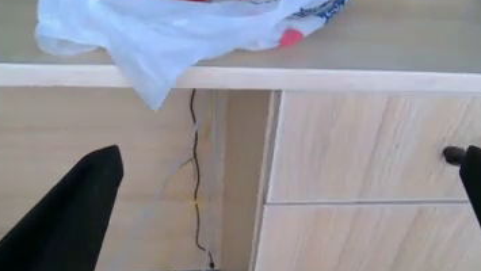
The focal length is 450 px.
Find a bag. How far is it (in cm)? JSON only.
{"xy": [159, 34], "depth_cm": 28.3}
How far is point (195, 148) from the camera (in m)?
0.93
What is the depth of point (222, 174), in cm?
95.7
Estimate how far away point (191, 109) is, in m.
0.87
